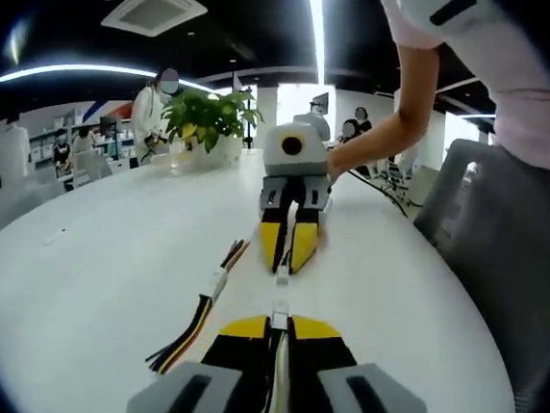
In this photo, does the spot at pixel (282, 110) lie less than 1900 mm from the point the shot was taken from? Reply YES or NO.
NO.

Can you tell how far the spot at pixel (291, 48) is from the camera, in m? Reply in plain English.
Along the camera's viewing axis, the spot at pixel (291, 48) is 3.133 m out.

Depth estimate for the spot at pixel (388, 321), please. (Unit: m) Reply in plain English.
The distance from the camera to the spot at pixel (388, 321) is 0.115 m.

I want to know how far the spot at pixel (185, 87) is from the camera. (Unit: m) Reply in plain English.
The spot at pixel (185, 87) lies at roughly 4.361 m from the camera.

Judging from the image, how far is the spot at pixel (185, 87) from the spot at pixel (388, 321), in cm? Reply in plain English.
Between the spot at pixel (185, 87) and the spot at pixel (388, 321), the distance is 593.2 cm.

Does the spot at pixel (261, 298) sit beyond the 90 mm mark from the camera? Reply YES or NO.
YES.

